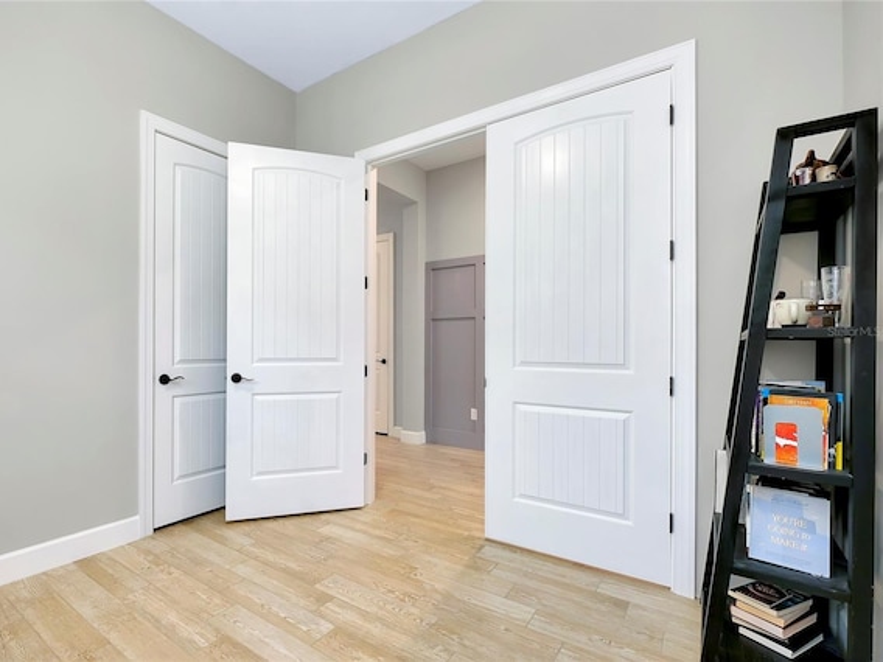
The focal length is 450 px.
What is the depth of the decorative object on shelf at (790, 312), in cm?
142.4
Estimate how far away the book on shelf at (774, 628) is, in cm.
132.8
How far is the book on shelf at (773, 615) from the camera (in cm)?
131.5
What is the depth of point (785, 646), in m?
1.31
